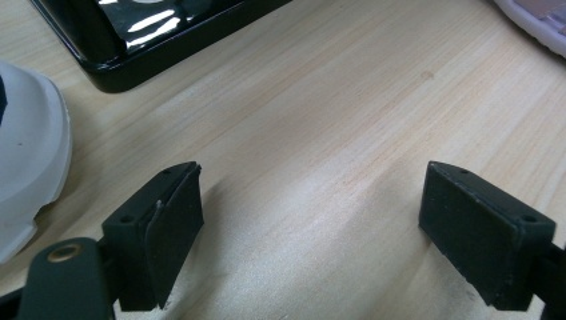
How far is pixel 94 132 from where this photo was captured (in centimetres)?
12.1

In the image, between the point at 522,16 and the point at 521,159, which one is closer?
the point at 521,159

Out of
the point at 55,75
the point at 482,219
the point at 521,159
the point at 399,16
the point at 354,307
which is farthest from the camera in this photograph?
the point at 399,16

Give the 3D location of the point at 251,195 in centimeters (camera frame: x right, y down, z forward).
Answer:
(-1.2, 1.3, 10.8)

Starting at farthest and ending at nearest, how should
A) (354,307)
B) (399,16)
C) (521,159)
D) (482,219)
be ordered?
(399,16) > (521,159) > (354,307) > (482,219)

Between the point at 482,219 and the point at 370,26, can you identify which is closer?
the point at 482,219

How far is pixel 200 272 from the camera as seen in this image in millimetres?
95

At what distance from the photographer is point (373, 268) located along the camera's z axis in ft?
0.313

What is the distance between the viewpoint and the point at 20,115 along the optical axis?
87mm

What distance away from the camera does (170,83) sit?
13.4cm

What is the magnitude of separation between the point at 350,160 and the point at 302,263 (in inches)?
1.72

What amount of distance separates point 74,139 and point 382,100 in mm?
133

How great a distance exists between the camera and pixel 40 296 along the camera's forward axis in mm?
46

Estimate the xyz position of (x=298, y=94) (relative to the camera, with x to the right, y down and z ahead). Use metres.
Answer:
(0.007, -0.030, 0.131)

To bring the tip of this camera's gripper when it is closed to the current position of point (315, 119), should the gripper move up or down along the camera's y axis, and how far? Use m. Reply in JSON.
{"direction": "up", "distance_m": 0.025}

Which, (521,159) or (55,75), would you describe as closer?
(521,159)

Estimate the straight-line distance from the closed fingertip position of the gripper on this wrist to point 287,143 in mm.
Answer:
17

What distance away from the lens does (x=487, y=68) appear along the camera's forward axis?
0.458ft

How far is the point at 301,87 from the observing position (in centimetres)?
13.3

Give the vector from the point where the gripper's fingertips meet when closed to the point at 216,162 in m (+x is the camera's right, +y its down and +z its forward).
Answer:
(-0.036, -0.007, 0.001)

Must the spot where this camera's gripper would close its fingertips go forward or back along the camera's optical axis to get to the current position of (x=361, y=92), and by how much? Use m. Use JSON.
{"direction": "forward", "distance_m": 0.018}

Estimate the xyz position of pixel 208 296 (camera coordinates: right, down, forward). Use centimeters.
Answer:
(-2.4, 4.3, 9.1)

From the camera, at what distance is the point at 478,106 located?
0.128 m

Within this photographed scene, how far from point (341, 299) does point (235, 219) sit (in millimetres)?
44

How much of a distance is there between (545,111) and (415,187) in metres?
0.074

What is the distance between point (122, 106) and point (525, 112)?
0.178m

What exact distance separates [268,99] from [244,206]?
51 millimetres
